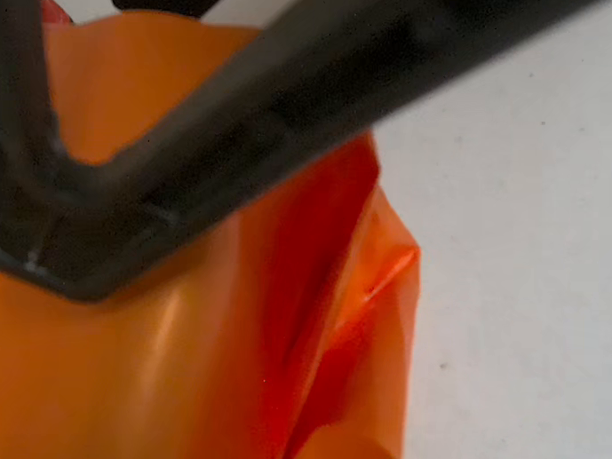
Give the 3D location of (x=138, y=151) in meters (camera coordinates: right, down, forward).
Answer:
(-0.020, -0.008, 0.070)

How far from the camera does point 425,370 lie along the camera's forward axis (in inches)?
5.95

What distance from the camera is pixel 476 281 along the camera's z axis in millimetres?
157

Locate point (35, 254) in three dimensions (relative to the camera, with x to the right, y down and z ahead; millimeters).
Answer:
(-36, 3, 78)

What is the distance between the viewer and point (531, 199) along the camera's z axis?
0.163 meters

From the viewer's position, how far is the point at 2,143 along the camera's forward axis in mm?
66

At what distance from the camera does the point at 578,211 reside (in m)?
0.159

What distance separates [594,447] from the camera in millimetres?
134

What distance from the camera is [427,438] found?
0.472 feet

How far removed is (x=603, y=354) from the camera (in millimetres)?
142

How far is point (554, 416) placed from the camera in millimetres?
139
